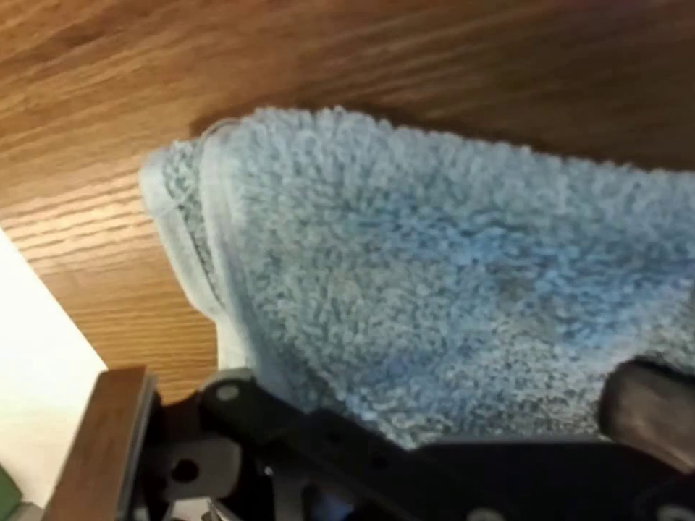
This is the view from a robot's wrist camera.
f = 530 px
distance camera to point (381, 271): 12.4 cm.
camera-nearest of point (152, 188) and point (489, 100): Point (489, 100).
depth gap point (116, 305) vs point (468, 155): 7.0 cm.
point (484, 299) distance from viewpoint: 12.4 cm.
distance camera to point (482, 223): 11.5 cm.
